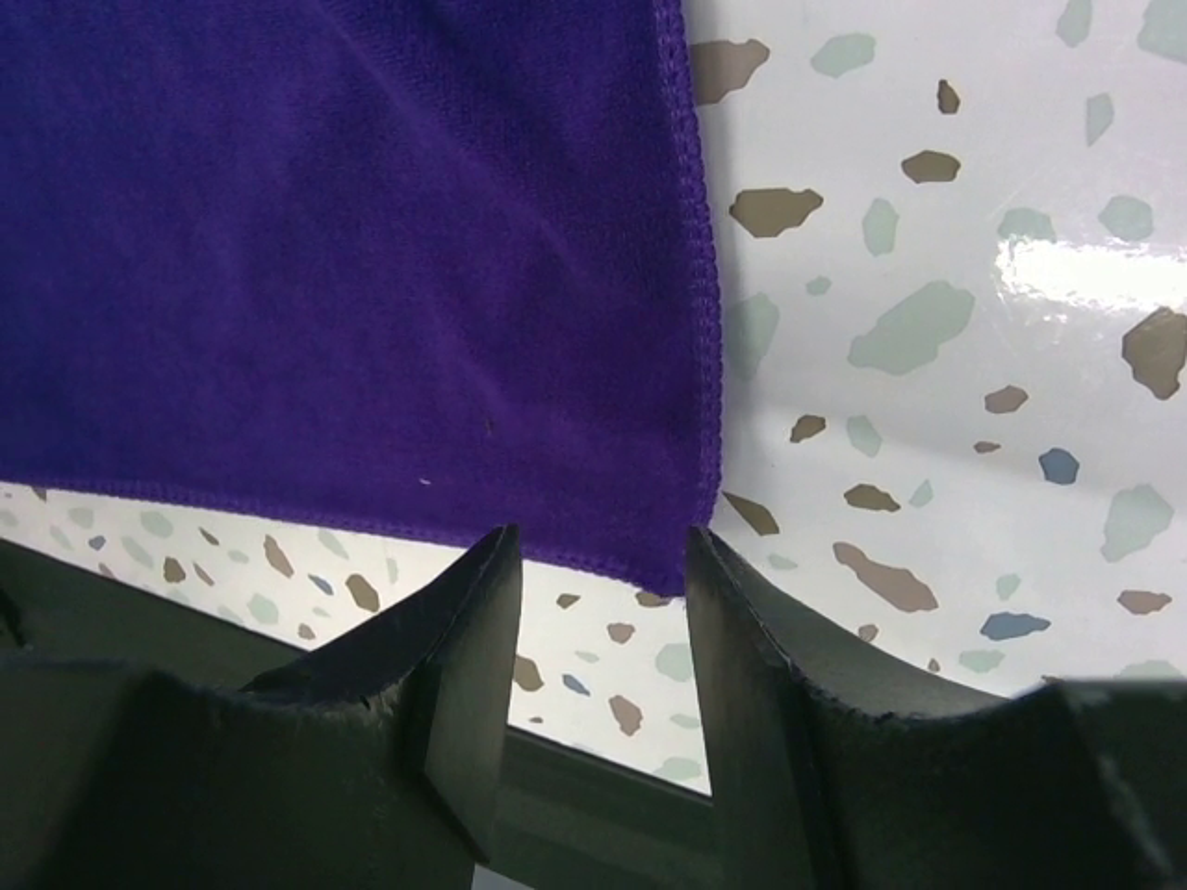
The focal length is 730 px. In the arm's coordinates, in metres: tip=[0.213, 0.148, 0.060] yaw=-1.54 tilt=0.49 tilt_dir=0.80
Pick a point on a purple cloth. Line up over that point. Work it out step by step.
Purple cloth: at (360, 264)
Going straight down, the gripper lands at: (670, 435)
Error right in the image ~ -0.088 m
Error up in the image ~ 0.036 m
Image right, in the arm's axes = (cos(yaw), sin(yaw)) = (cos(-1.54), sin(-1.54)) = (0.031, -1.000)
Image up, in the arm's axes = (-sin(yaw), cos(yaw)) = (1.000, 0.031)
Move = error right * image right + error up * image up = -0.088 * (0.031, -1.000) + 0.036 * (1.000, 0.031) = (0.033, 0.089) m
Target = tip + move = (0.213, 0.148) + (0.033, 0.089) = (0.246, 0.237) m
Length of the move = sqrt(0.033**2 + 0.089**2) = 0.095 m
Lined up already (within 0.02 m)? 0.095 >= 0.02, so no
